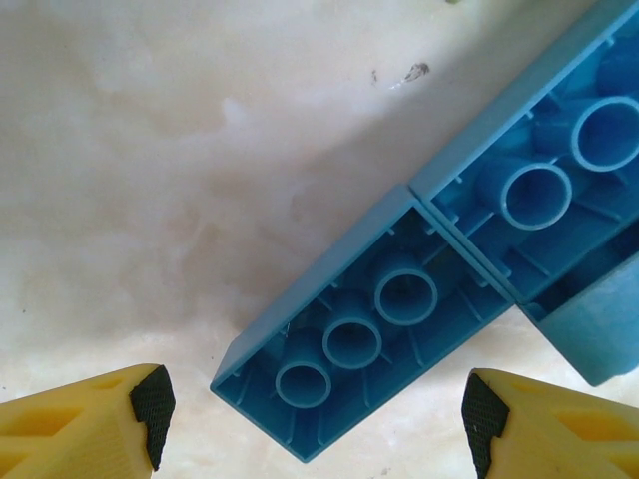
(1) Which lies at a shorter distance from the camera: the surface at [483, 341] or the surface at [501, 258]? Tell me briefly.
Solution: The closer one is the surface at [501, 258].
(2) Say the depth of the surface at [452, 371]. Tell me briefly.
Solution: Estimated at 11.2 cm.
(3) the depth at the surface at [505, 342]? Tell me briefly.
Solution: About 10.8 cm from the camera.
(4) Find which of the surface at [26, 328] and the surface at [492, 433] lies farther from the camera. Tell me briefly.
Solution: The surface at [26, 328], it's more distant.
(5) How far does the surface at [123, 214] lie from the point of view of this shot? Tell me briefly.
Solution: The depth is 10.4 cm.
(6) If I drew a straight line from the surface at [492, 433] to the surface at [123, 214], how long would it be? Tell me briefly.
Solution: 10.2 cm or so.
